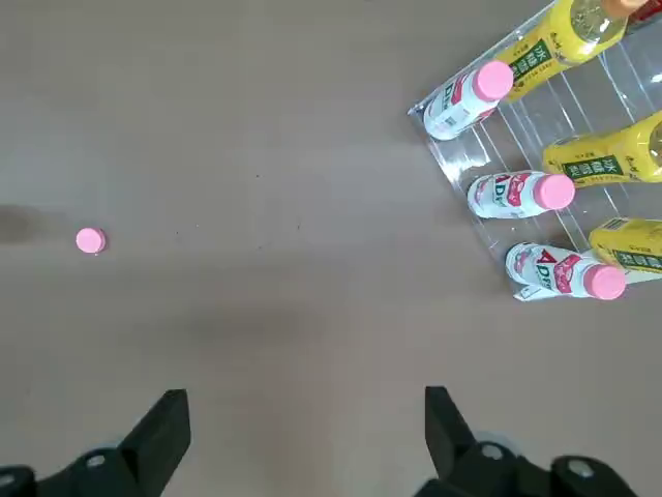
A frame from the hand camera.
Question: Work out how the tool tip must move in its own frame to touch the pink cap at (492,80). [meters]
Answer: 0.178 m to the right, 0.203 m up, 0.293 m forward

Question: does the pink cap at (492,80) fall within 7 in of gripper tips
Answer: no

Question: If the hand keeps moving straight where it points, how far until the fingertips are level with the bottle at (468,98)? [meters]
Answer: 0.321 m

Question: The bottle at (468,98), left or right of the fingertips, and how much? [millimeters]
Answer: 161 mm to the right

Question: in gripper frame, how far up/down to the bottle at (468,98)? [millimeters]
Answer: 191 mm up

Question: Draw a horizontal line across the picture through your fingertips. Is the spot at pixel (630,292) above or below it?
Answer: above

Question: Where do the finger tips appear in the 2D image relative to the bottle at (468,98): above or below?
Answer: below

